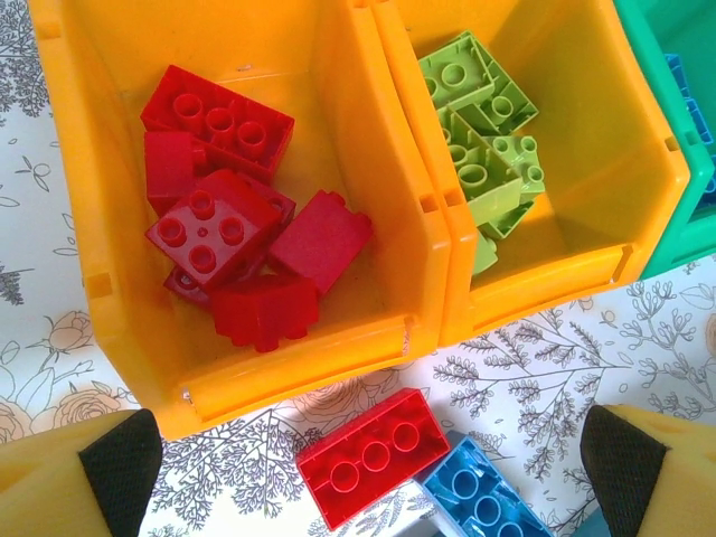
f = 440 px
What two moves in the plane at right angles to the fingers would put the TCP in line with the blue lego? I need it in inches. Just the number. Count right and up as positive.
[2.1, -4.5]
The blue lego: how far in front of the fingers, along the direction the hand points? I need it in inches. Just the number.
2.5
